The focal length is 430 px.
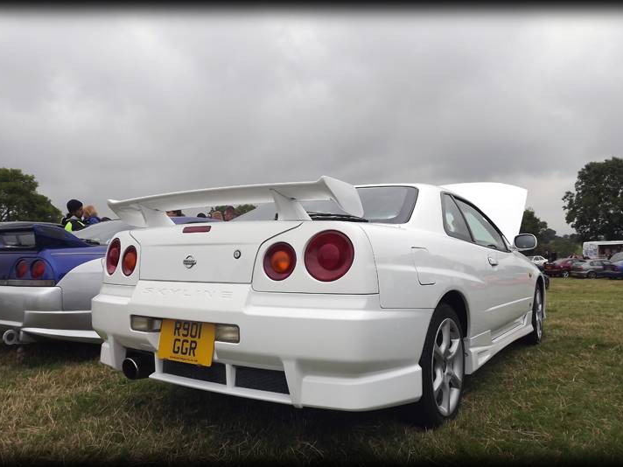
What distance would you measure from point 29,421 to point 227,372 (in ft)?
4.13

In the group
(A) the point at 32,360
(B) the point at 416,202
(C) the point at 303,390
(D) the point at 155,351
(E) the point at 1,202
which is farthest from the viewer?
(E) the point at 1,202

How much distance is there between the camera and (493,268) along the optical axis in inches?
116

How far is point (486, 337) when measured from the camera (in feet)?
8.98

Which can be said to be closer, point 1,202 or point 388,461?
point 388,461

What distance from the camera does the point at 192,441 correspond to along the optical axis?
1997 mm

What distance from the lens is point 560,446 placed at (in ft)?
6.51

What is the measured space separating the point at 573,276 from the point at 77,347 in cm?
2741

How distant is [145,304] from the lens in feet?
6.65

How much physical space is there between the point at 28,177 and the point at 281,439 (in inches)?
1572

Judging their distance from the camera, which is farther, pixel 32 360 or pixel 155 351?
pixel 32 360

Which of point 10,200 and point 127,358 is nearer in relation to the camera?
point 127,358

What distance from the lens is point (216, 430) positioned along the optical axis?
2.10m

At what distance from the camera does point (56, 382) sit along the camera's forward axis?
291 cm

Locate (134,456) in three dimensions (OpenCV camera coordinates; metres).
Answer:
(-0.76, 0.96, 1.89)

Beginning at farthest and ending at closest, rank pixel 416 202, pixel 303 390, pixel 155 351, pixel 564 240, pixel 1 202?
pixel 564 240, pixel 1 202, pixel 416 202, pixel 155 351, pixel 303 390

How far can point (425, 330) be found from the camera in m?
1.95

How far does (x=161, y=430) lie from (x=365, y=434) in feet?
3.25

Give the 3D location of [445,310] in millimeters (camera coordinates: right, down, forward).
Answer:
(679, 387, 2187)

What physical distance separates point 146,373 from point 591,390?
2705mm

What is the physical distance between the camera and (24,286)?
327cm

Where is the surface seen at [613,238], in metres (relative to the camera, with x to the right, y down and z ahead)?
(31.62, 0.51, 45.08)

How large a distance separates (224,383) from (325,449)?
0.53 metres
